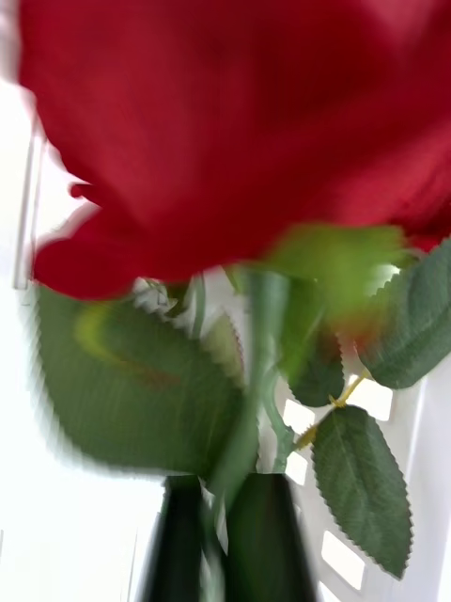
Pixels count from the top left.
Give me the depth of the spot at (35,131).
Roughly 6.0 inches from the viewpoint.
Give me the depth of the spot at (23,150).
Roughly 5.9 inches from the viewpoint.
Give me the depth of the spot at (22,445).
Roughly 6.4 inches from the viewpoint.
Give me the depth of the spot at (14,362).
Roughly 6.2 inches from the viewpoint.
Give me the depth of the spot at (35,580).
Roughly 6.6 inches from the viewpoint.
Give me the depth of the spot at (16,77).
Roughly 5.8 inches from the viewpoint.
